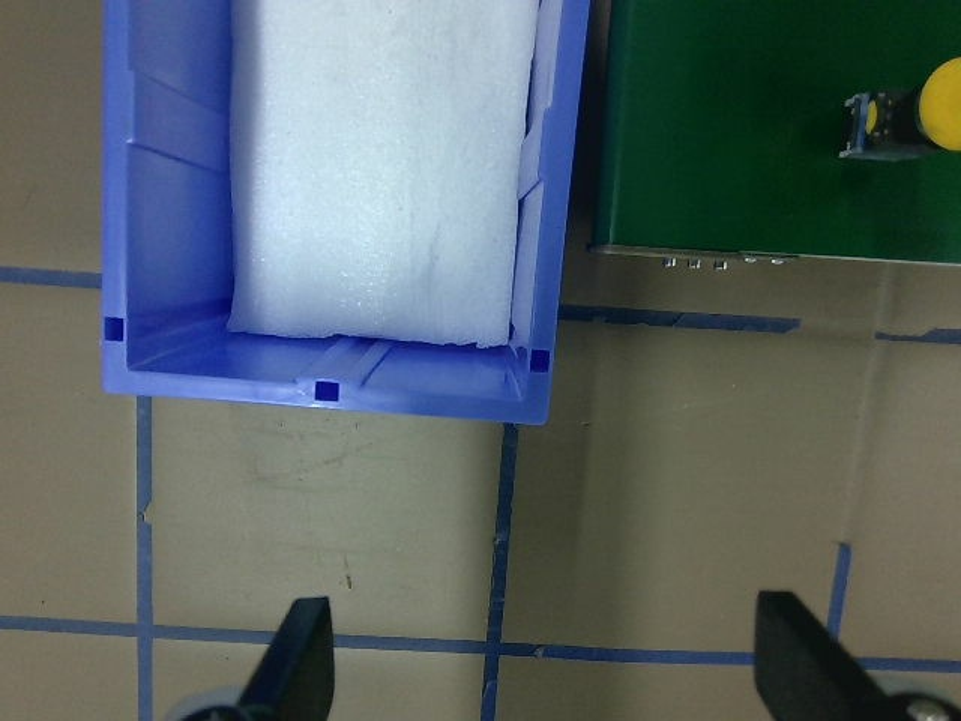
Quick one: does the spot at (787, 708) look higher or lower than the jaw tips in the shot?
In the shot, the spot at (787, 708) appears lower than the jaw tips.
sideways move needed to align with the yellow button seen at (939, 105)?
My estimate is 181 millimetres right.
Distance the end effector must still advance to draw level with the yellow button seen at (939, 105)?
156 millimetres forward.
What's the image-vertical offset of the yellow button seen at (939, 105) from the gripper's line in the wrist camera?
Offset is 151 millimetres up.
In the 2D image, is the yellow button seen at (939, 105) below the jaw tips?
No.
